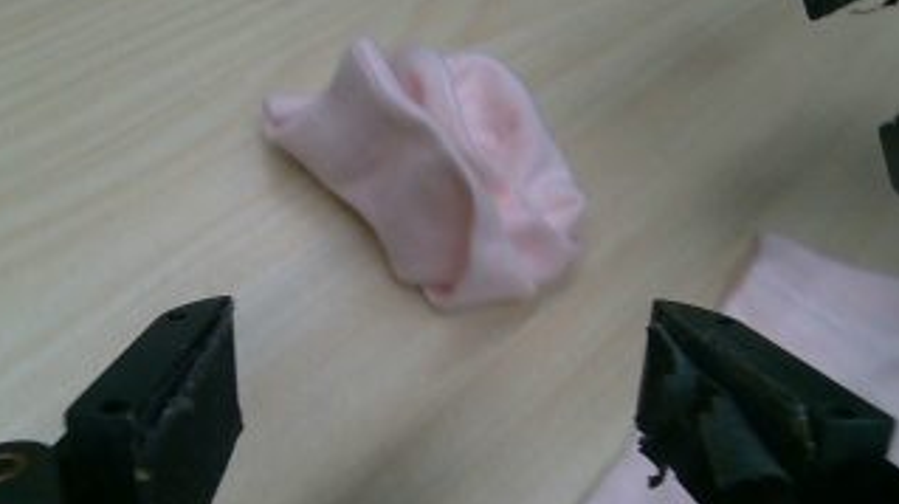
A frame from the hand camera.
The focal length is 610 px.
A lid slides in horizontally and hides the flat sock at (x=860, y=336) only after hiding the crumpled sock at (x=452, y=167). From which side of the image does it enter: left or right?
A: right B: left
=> B: left
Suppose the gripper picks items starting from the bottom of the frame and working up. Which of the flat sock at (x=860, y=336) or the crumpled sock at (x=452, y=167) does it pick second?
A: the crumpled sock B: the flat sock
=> A: the crumpled sock
